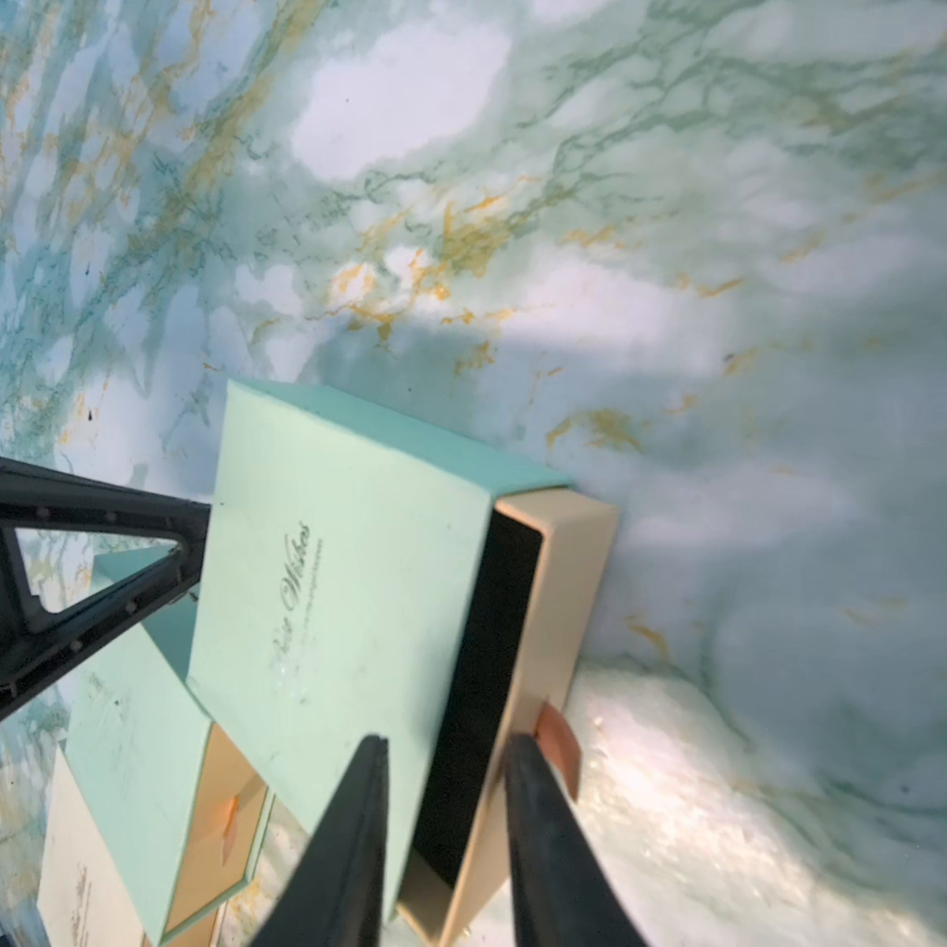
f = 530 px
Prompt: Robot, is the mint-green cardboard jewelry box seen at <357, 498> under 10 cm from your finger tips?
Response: Yes

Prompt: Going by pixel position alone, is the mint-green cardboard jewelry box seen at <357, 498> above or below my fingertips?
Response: Above

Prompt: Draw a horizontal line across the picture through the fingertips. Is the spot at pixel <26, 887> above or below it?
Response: Below

